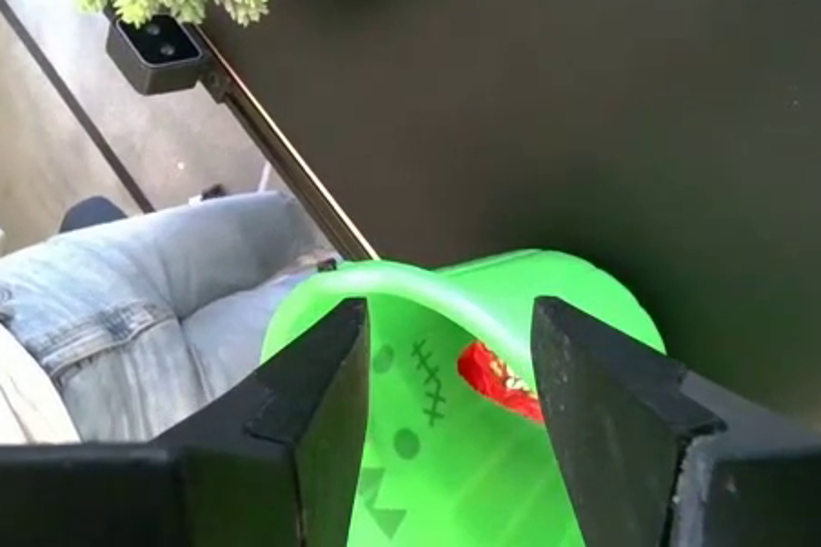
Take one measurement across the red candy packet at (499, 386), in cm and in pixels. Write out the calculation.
Actual size ≈ 4.4 cm
Endpoints: (464, 351), (532, 419)
Size in pixels = √((532 - 464)² + (419 - 351)²) = 96 px
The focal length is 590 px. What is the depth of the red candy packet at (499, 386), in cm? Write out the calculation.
Depth = focal length × actual size / size in pixels = 590 × 4.4 / 96 = 27.0 cm
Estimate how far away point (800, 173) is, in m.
0.23
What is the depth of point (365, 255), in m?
0.38
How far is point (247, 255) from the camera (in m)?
0.91
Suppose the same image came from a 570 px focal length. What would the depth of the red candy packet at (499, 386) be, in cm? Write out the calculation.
Depth = focal length × actual size / size in pixels = 570 × 4.4 / 96 = 26.1 cm
